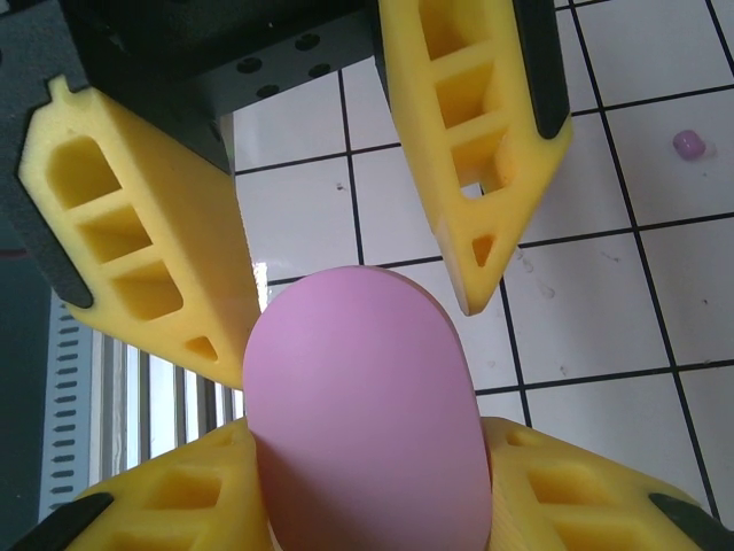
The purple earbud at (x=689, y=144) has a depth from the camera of 12.7 in.
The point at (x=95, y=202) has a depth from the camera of 3.1 in.
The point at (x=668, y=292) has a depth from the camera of 12.2 in.
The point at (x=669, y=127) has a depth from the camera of 13.3 in.
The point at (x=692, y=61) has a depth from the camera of 13.7 in.
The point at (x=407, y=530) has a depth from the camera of 2.9 in.
